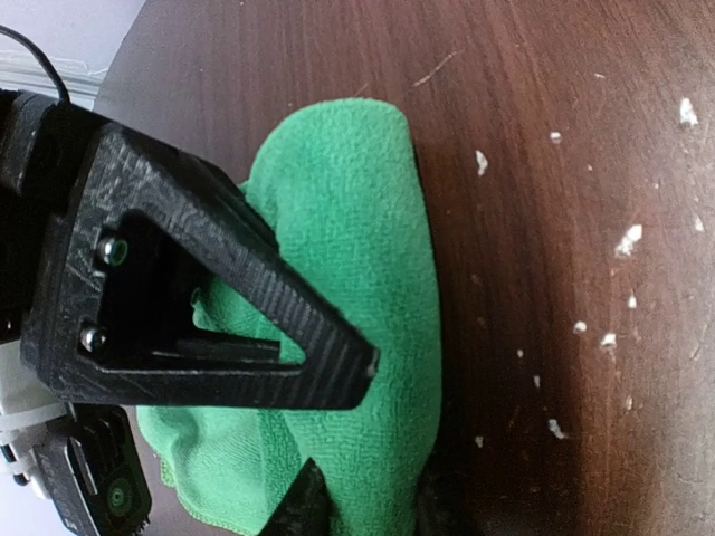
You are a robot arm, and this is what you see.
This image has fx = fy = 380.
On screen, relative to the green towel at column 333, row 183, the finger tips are lower.
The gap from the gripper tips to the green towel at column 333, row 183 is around 0.075 metres.
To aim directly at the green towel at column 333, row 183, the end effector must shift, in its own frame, up.
